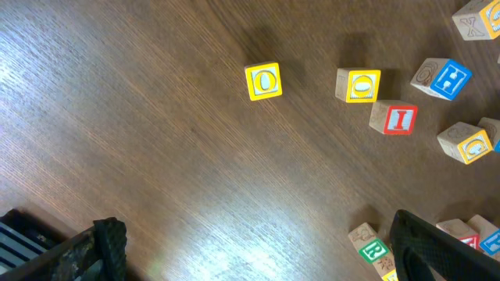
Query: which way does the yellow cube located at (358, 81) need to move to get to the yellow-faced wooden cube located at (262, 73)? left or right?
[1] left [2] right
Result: 1
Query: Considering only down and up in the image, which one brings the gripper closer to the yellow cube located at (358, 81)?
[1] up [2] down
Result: 1
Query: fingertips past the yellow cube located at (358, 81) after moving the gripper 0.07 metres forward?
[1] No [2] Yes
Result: 1
